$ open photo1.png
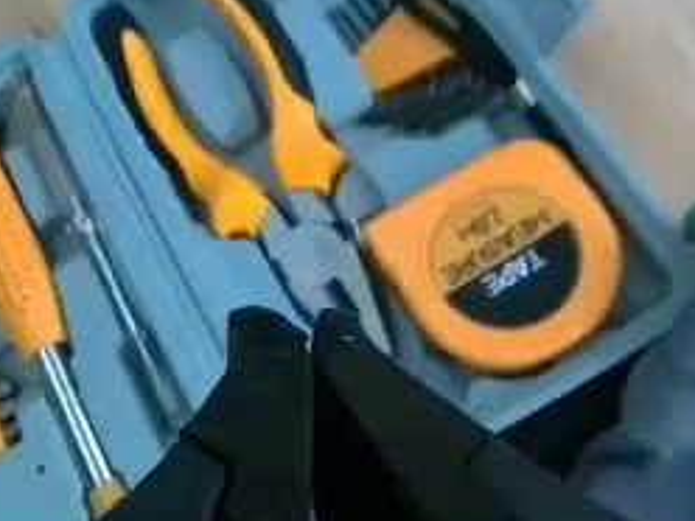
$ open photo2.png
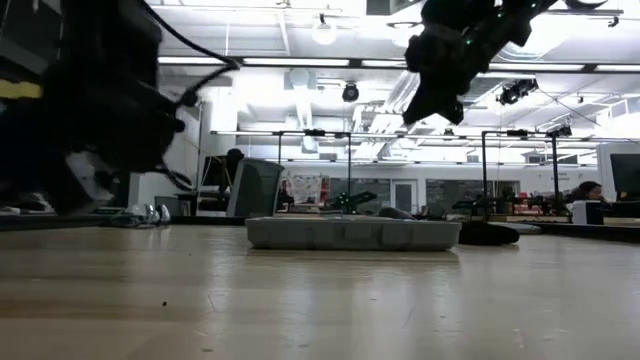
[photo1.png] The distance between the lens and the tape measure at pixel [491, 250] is 25.4 cm.
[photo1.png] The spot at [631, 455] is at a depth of 23.5 cm.
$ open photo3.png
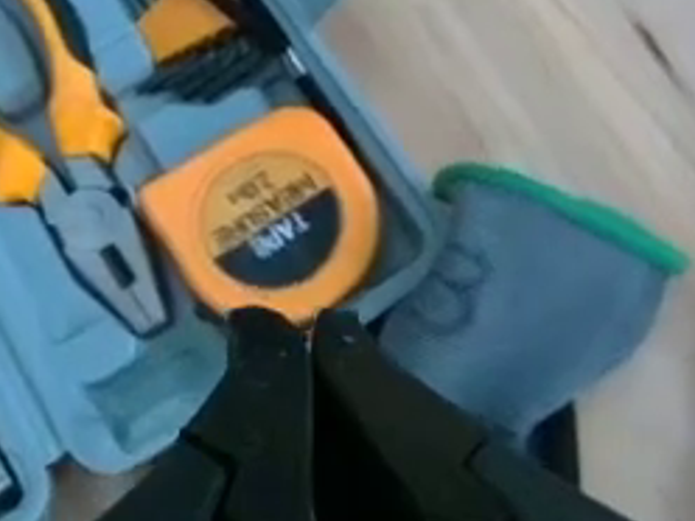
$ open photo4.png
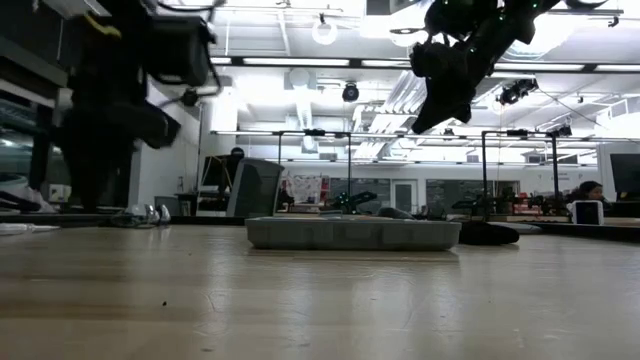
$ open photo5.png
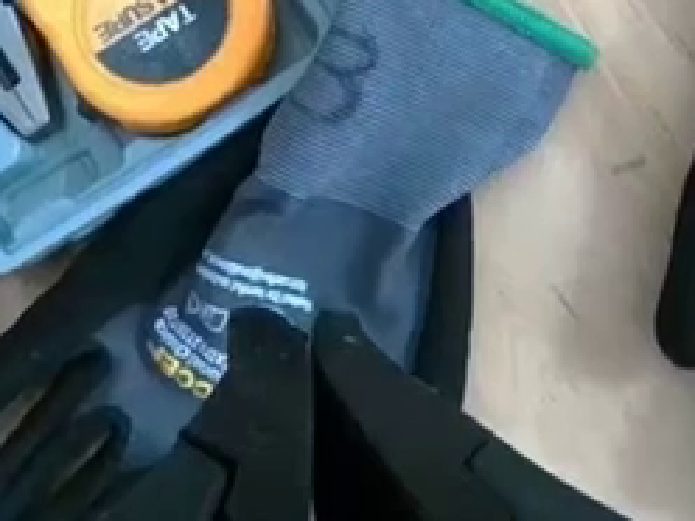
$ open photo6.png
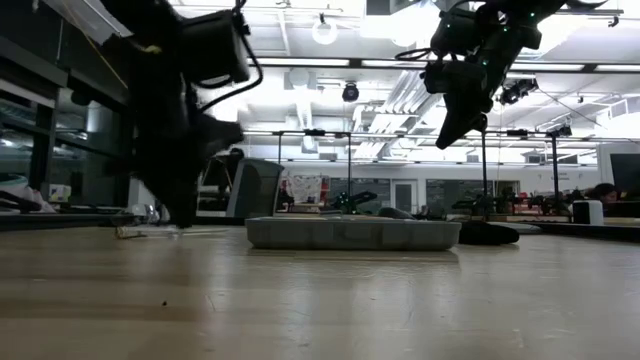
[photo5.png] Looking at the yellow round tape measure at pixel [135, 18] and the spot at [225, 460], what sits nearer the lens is the spot at [225, 460].
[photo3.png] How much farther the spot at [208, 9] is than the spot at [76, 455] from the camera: 4.0 cm.
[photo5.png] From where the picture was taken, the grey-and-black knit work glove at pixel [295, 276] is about 23.1 cm away.
